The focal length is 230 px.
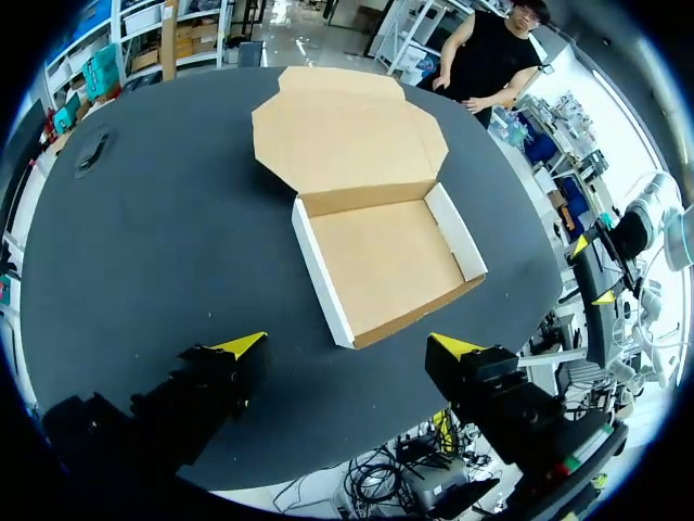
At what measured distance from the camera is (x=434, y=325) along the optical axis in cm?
24.3

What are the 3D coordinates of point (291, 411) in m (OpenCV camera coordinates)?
(-0.052, 0.142, 0.166)

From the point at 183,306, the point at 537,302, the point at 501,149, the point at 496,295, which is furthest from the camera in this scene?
the point at 501,149

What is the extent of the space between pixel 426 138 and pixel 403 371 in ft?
0.956

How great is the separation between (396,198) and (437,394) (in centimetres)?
24.4

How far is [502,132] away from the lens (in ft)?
8.159

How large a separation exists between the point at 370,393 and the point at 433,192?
258 millimetres

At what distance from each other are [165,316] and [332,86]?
314 mm

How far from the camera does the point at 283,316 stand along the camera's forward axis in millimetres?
199

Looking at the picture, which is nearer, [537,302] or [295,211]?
[295,211]

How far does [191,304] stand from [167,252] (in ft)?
0.205

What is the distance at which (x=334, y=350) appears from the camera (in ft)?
0.660

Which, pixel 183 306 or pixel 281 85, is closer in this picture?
pixel 183 306

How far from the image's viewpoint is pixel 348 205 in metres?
0.252

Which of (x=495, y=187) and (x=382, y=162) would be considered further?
(x=495, y=187)

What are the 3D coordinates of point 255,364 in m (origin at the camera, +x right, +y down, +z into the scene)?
(-0.040, 0.047, 0.084)

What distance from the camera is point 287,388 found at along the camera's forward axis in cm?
17.4

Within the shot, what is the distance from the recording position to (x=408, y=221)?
0.930 feet

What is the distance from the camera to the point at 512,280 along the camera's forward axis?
12.64 inches

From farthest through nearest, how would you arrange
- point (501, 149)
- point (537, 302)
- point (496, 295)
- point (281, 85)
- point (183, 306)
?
point (501, 149)
point (537, 302)
point (496, 295)
point (281, 85)
point (183, 306)

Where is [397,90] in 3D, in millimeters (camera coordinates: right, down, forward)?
(71, -240, 268)

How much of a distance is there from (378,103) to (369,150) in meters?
0.083

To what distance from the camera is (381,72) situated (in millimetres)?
2166
